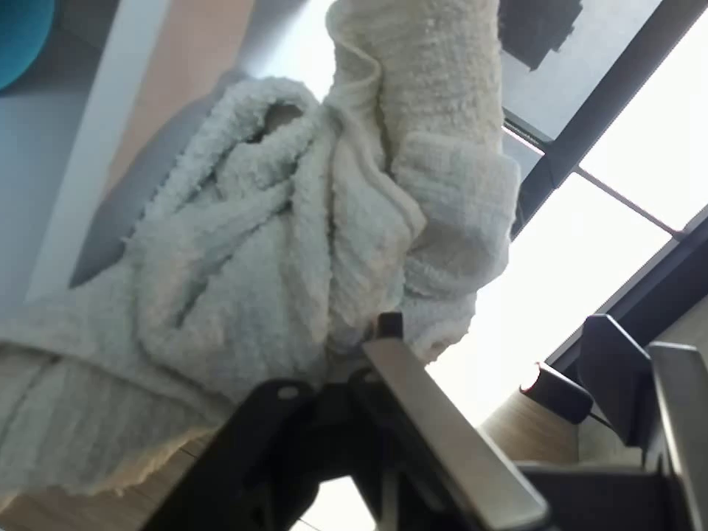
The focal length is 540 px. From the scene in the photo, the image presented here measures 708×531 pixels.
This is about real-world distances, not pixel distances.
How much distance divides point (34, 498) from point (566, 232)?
9.430 feet

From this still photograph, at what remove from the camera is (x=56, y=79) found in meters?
0.320

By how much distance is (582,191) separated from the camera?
3061 millimetres

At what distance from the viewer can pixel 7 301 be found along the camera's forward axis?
0.174m

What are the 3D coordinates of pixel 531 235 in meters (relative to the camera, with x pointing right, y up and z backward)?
(1.087, 0.183, -3.240)

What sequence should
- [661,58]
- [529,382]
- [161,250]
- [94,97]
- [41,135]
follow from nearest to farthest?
[94,97], [161,250], [41,135], [529,382], [661,58]

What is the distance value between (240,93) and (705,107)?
3.247m

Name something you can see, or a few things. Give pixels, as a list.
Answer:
- white towel [335,221]

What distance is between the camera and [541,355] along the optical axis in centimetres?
354.1

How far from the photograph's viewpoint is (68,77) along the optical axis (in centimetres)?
33.0

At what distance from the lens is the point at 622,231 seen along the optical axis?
3.092 meters

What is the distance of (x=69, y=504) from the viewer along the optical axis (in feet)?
6.818

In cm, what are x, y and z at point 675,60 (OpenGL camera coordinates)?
(163.9, 104.5, -264.3)

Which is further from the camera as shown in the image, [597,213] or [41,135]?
[597,213]

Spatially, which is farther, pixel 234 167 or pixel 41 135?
pixel 41 135

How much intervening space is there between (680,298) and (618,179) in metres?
0.779

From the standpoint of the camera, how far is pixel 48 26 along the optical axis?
0.272 meters

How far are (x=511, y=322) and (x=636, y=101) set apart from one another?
1523 mm
